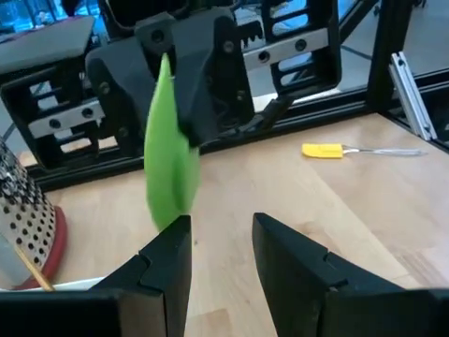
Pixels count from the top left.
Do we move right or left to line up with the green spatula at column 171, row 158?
left

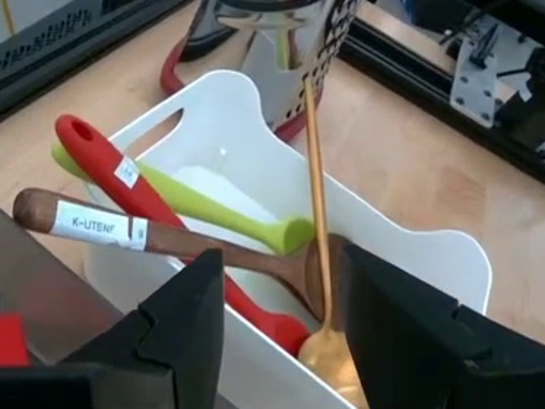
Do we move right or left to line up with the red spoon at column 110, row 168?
left

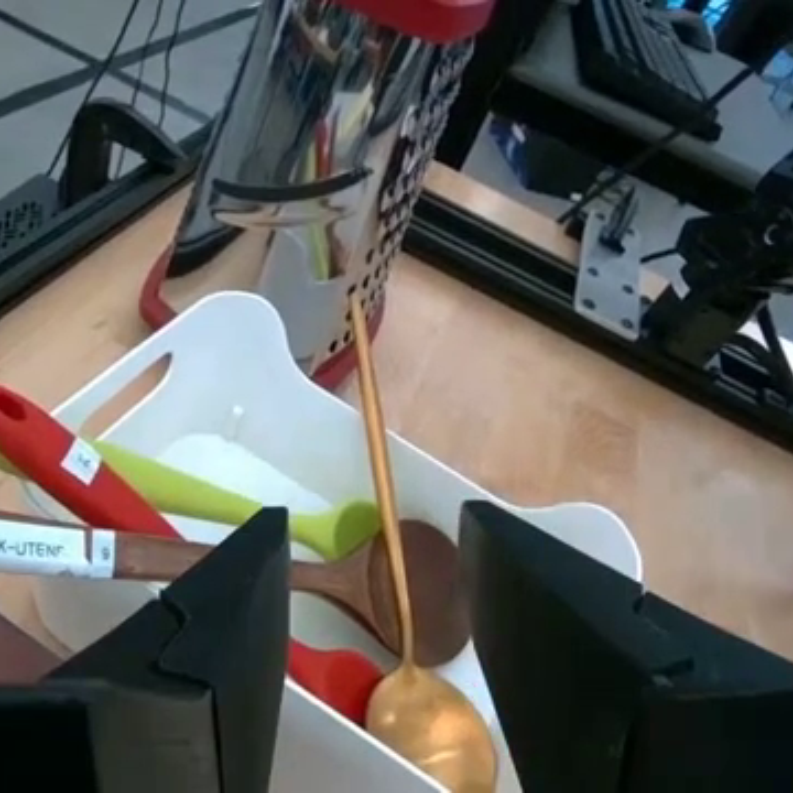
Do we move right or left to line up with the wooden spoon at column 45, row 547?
left

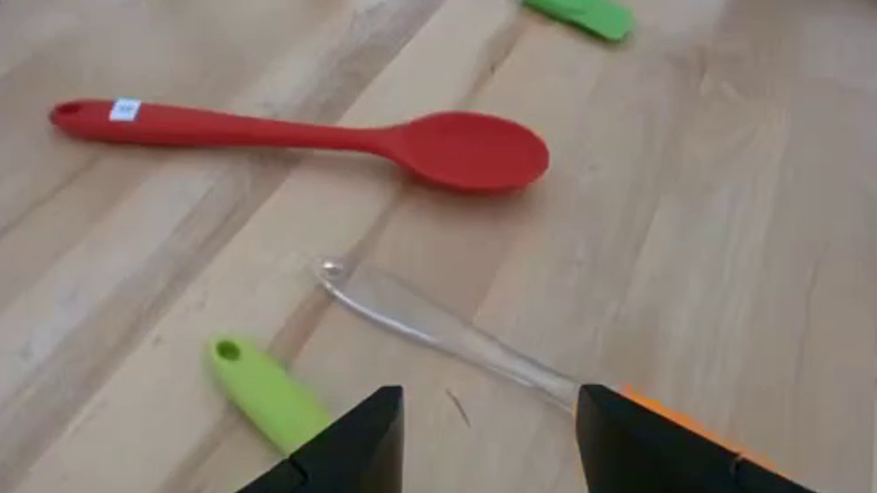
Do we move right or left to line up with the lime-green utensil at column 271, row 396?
left

